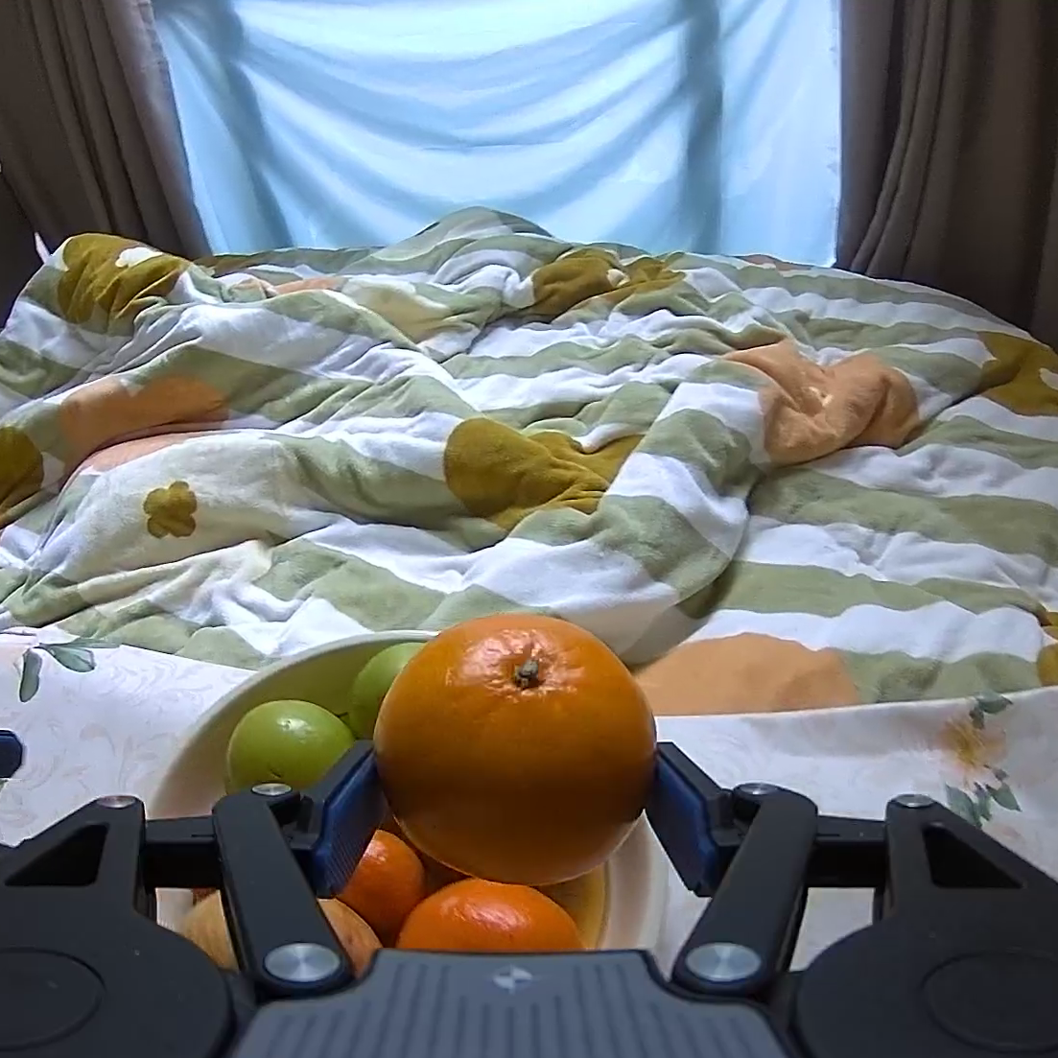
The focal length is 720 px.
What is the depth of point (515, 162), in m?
1.165
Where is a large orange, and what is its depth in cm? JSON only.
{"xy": [512, 739], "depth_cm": 11.2}
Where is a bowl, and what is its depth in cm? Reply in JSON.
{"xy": [320, 673], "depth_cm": 28.3}
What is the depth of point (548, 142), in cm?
112.5
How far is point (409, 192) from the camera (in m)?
1.240
